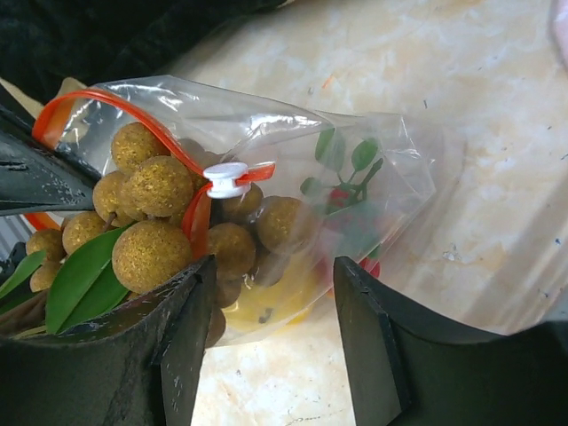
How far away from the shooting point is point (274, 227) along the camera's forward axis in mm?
160

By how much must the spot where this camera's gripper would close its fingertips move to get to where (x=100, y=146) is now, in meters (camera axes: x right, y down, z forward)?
(-0.085, -0.053, 0.018)

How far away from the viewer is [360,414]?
0.341 ft

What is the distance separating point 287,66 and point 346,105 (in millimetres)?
83

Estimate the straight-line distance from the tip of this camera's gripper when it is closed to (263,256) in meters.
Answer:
0.016

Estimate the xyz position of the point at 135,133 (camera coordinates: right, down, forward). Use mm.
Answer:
(-63, -35, 146)

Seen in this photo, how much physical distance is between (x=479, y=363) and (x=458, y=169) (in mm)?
235

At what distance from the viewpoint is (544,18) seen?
0.798 feet

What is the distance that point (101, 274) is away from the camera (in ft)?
0.479

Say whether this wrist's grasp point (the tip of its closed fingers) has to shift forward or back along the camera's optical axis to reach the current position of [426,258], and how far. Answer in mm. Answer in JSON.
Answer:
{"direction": "forward", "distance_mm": 102}

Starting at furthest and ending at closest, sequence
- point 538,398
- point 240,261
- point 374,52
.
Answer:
1. point 374,52
2. point 240,261
3. point 538,398

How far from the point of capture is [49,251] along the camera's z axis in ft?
0.587

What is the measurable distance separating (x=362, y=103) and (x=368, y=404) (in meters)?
0.256

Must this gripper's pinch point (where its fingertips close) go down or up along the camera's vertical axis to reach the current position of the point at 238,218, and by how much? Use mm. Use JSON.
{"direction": "up", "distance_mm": 19}

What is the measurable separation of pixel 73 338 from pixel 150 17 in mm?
369

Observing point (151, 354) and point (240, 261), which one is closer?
point (151, 354)

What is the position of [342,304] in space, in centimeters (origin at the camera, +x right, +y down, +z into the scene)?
(2.2, 3.4, 13.2)

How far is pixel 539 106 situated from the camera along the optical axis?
0.771 ft

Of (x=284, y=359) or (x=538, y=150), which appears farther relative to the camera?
(x=284, y=359)

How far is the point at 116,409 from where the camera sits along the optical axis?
2.46 inches

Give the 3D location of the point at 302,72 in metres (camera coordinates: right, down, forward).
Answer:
(0.018, -0.139, 0.335)

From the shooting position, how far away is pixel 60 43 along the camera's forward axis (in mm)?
346

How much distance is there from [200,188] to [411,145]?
0.630 ft

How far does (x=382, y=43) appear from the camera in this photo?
30.0 centimetres

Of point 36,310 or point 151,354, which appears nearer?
point 151,354

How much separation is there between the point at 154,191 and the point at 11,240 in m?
0.563

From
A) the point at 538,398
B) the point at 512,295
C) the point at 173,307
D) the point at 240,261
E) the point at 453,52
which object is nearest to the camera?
the point at 538,398
